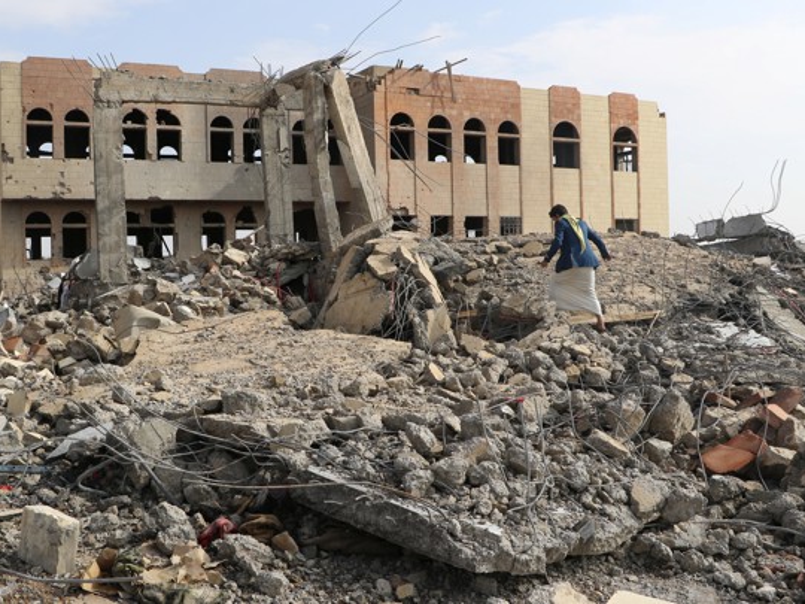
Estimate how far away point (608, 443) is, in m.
5.15
